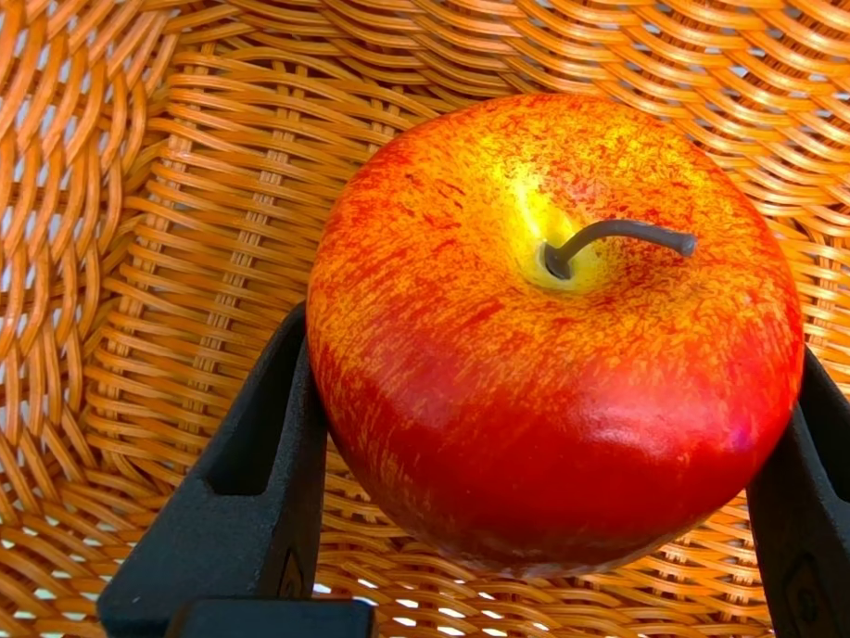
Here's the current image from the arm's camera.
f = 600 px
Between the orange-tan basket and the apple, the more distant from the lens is the orange-tan basket.
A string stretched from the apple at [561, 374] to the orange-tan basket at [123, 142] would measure 14.1 centimetres.
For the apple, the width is 7.1 centimetres.
